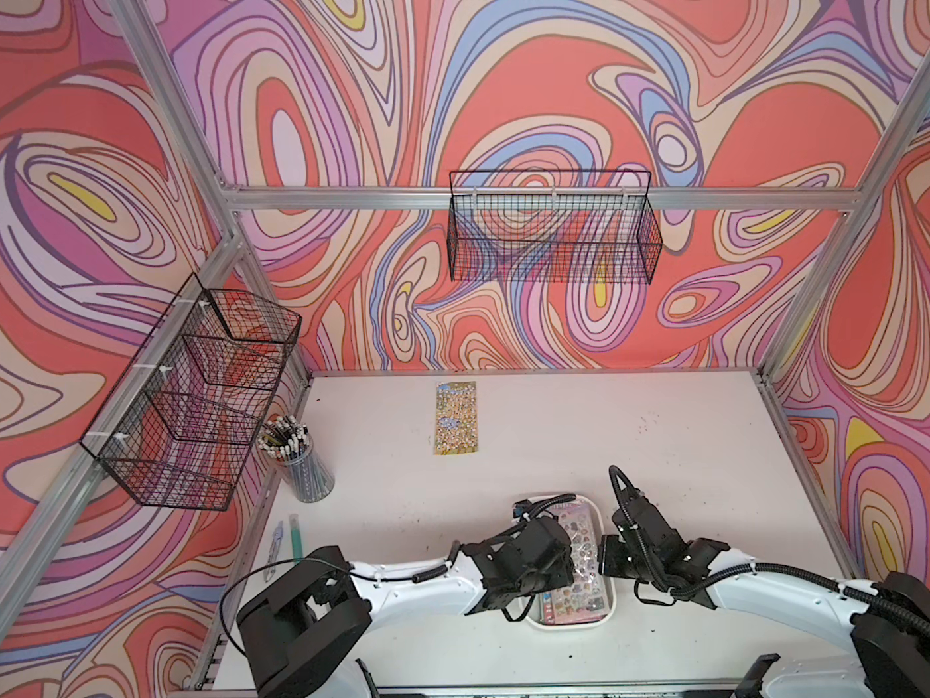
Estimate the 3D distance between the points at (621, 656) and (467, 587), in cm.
39.2
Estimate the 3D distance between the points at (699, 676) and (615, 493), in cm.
36.8
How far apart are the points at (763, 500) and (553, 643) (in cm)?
52.6
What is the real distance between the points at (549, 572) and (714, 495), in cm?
45.6
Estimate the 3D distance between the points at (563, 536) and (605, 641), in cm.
27.3
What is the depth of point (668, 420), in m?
1.133
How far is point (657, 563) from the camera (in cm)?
66.5
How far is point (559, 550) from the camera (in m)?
0.668
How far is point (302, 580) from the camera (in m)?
0.465
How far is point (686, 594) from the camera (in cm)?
61.8
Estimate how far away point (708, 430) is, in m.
1.116
